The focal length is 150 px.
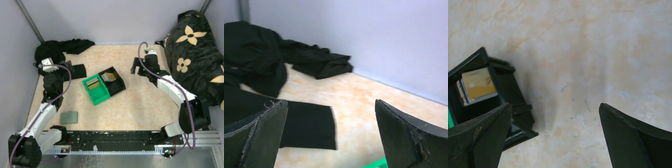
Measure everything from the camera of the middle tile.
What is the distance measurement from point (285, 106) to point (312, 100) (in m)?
0.314

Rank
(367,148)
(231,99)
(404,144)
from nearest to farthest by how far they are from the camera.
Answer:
(404,144) < (231,99) < (367,148)

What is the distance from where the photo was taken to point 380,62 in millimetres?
607

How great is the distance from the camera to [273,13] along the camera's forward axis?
509mm

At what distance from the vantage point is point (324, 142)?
1.218 ft

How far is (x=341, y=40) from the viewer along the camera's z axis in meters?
0.560

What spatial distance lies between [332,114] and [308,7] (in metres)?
0.348

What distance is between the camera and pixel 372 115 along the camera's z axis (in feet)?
1.619

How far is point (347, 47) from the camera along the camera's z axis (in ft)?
1.898

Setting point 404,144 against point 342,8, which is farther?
point 342,8

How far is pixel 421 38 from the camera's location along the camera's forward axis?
52.0 cm

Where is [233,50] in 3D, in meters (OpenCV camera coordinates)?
(-0.276, -0.089, 0.393)

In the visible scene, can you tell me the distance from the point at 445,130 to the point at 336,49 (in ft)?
1.755

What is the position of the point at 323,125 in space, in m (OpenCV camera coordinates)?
(-0.034, 0.110, 0.396)

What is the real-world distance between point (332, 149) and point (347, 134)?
62 mm

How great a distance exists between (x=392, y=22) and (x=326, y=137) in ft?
1.337

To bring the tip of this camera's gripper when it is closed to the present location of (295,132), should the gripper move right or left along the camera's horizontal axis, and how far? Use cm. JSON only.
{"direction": "left", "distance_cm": 9.1}

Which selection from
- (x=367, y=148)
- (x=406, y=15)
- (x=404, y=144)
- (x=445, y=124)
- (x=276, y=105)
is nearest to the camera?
(x=404, y=144)

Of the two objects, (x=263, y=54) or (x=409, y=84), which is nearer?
(x=263, y=54)

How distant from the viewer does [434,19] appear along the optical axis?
18.60 inches

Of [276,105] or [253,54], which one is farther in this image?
[253,54]

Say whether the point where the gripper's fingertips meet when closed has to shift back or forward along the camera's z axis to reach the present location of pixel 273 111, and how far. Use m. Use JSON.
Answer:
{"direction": "back", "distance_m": 0.037}

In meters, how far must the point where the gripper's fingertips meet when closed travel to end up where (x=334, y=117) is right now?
0.298

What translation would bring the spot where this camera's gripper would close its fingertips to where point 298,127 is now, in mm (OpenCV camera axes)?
(-87, 88, 220)

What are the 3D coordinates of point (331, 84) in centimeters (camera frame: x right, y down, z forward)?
(-1.7, 0.1, 51.9)

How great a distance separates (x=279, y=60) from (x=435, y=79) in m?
0.614

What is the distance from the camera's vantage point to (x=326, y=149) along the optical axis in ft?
1.206
